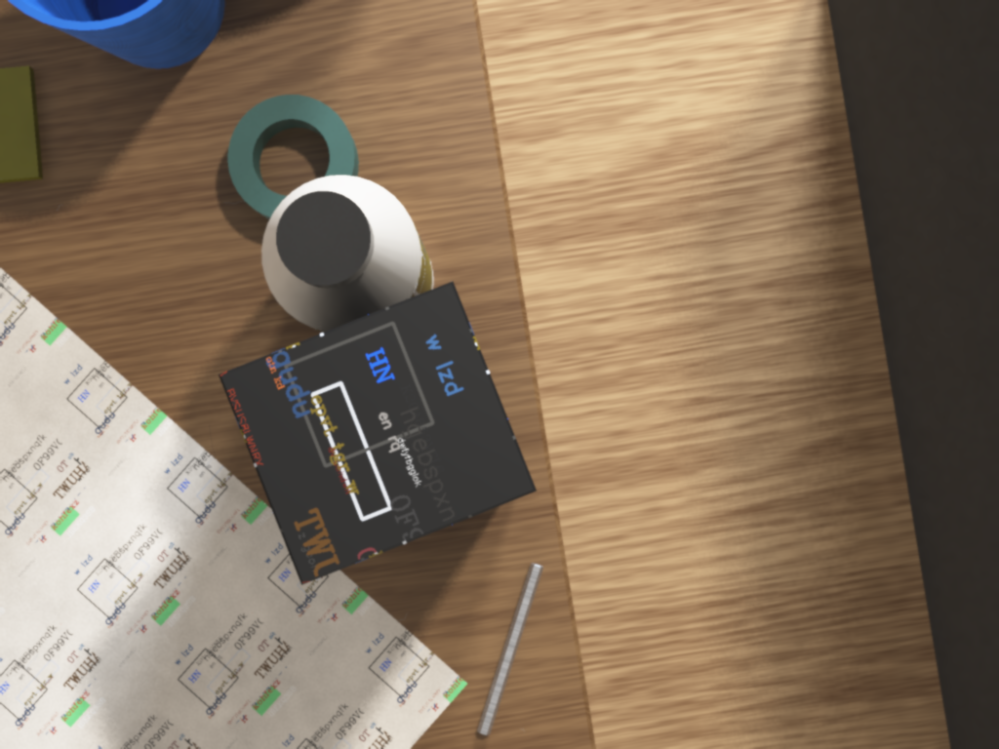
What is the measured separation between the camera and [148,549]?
639 millimetres

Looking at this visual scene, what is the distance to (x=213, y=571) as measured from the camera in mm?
639

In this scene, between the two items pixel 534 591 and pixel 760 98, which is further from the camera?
pixel 760 98

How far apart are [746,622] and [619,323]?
307 mm

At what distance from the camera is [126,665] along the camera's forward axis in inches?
25.13

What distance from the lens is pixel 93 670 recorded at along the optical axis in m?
0.638

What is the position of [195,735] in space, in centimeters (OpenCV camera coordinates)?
(-12.8, 15.3, 63.8)

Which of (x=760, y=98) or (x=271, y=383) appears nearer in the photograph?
(x=271, y=383)

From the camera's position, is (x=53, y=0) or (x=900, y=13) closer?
(x=53, y=0)

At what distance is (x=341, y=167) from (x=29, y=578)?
21.9 centimetres

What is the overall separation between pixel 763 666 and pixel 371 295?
100.6 cm

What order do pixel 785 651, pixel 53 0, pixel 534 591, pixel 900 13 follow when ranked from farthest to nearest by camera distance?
pixel 785 651, pixel 900 13, pixel 534 591, pixel 53 0

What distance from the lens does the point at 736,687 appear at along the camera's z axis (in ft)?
4.667

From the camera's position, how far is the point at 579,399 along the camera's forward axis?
4.685 feet

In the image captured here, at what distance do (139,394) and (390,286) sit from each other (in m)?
0.176

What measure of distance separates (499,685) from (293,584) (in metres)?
0.097

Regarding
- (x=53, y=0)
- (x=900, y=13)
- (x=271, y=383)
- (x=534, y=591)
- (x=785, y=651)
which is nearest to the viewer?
(x=271, y=383)

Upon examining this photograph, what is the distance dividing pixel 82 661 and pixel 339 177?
0.252m

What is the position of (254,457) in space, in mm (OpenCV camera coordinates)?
(-72, 25, 444)

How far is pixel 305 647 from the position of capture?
63.8 centimetres

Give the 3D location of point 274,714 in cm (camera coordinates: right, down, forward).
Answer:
(-9.5, 14.4, 63.8)

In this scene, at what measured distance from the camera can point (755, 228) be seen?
4.695ft

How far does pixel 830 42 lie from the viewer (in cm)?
143.5
